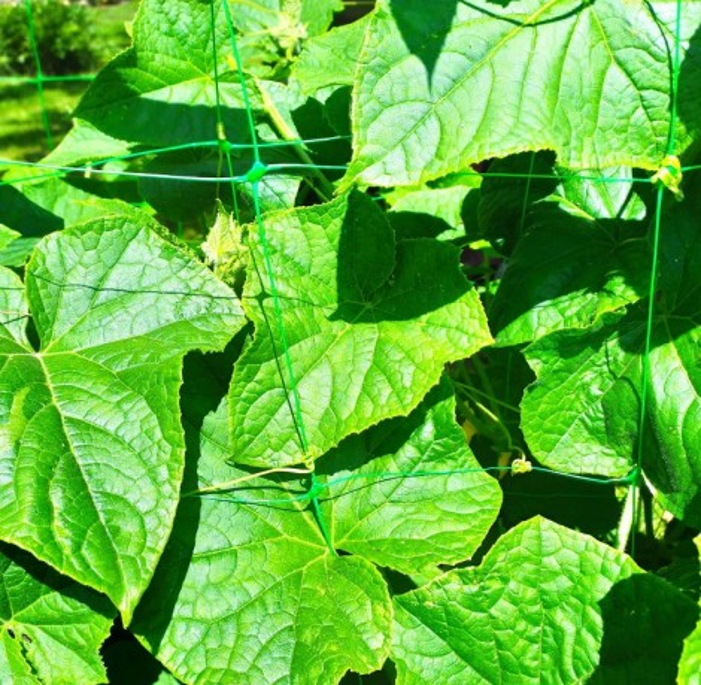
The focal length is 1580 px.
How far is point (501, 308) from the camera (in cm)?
73.8
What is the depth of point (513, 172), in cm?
76.7
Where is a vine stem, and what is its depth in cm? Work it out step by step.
Pixel: (299, 148)
Edges: (255, 79), (330, 199)
Span in the image = √((330 − 255)² + (199 − 79)²) = 142 px
True span ≈ 7.1 cm
Distance = focal length × true span ÷ span in the image = 1580 × 7.1 ÷ 142 = 79.0 cm
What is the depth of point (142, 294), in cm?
70.4
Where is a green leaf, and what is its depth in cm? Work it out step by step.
Pixel: (343, 329)
Edges: (236, 460), (418, 239)
Span in the image = √((418 − 236)² + (460 − 239)²) = 286 px
True span ≈ 12.8 cm
Distance = focal length × true span ÷ span in the image = 1580 × 12.8 ÷ 286 = 70.7 cm
